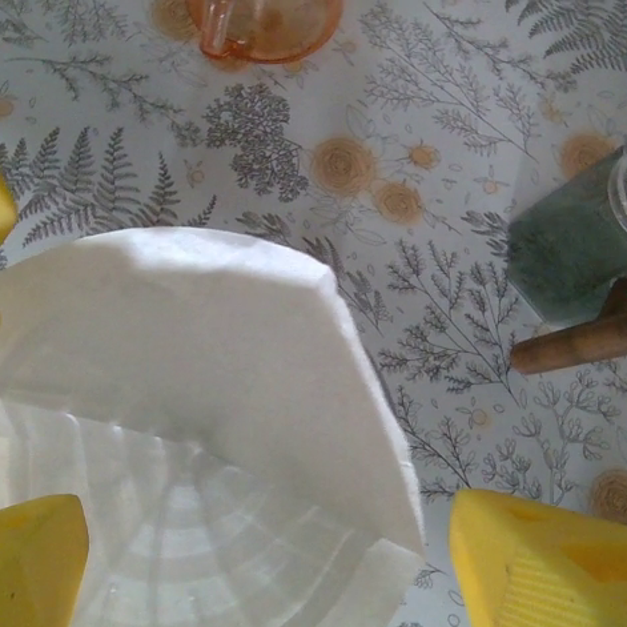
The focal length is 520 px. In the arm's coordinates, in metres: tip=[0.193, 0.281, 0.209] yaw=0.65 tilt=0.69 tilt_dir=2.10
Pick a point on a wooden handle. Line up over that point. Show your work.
Wooden handle: pixel (578, 340)
Spot straight below the gripper: (245, 491)
Gap right in the image ≈ 0.166 m
Gap up in the image ≈ 0.061 m
Image right, in the arm's axes = (cos(yaw), sin(yaw)) = (cos(0.65), sin(0.65)) = (0.796, 0.605)
Image up, in the arm's axes = (-sin(yaw), cos(yaw)) = (-0.605, 0.796)
Move = gap right · image right + gap up · image up = 0.166 · (0.796, 0.605) + 0.061 · (-0.605, 0.796) = (0.095, 0.149) m
Target = tip + move = (0.193, 0.281) + (0.095, 0.149) = (0.288, 0.430) m
Length of the move = √(0.095² + 0.149²) = 0.177 m
Lined up before the move (within 0.02 m)? 0.177 ≥ 0.02, so no
